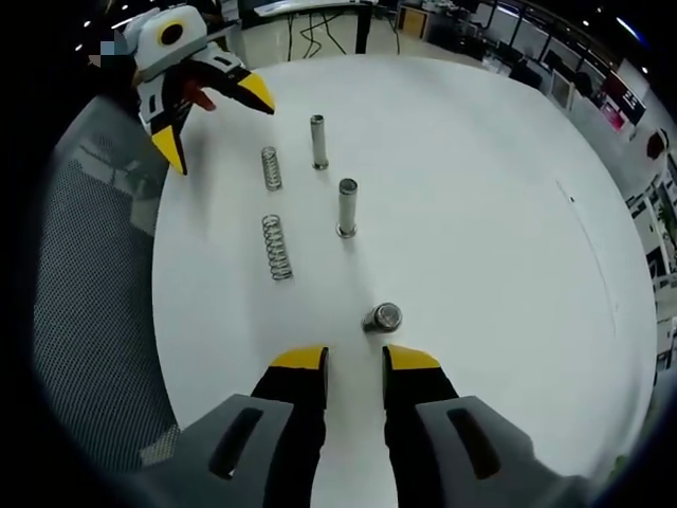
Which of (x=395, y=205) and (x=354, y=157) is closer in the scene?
(x=395, y=205)

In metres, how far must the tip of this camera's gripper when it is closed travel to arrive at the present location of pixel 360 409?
0.051

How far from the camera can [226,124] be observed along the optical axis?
254mm

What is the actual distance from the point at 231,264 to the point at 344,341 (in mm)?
111

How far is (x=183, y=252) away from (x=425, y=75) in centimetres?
52.2

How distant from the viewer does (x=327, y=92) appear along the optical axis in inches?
11.27

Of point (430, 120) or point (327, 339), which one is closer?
point (327, 339)

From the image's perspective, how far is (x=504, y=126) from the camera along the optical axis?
0.290 meters

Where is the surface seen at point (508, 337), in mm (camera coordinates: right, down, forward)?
(142, 77, 149)

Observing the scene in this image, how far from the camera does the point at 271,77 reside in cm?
32.0

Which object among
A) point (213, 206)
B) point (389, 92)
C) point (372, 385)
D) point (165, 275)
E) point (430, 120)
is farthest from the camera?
point (389, 92)

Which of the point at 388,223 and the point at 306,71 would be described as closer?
the point at 388,223

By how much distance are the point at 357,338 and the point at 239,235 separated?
131mm

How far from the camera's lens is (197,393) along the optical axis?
12.4 centimetres

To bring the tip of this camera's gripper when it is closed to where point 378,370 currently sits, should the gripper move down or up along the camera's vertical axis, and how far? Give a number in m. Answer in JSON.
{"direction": "down", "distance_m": 0.024}

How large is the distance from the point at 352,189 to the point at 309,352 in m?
0.095

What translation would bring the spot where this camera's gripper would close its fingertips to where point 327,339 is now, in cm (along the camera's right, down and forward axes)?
(-1.8, 0.1, 2.5)

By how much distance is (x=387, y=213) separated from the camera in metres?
0.194

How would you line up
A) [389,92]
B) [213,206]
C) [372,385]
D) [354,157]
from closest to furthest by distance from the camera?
1. [372,385]
2. [213,206]
3. [354,157]
4. [389,92]

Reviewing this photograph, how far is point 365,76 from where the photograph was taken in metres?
0.319

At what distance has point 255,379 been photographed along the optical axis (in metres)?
0.135

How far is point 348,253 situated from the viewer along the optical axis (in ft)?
0.583

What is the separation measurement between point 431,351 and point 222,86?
297mm

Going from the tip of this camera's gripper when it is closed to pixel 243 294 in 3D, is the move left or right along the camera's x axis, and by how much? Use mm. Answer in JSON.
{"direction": "left", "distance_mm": 85}

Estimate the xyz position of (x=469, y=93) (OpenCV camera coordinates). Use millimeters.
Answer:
(254, -327, 330)

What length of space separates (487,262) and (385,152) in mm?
155

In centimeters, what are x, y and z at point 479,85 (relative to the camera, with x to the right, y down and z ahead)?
(32.9, -41.1, 36.8)
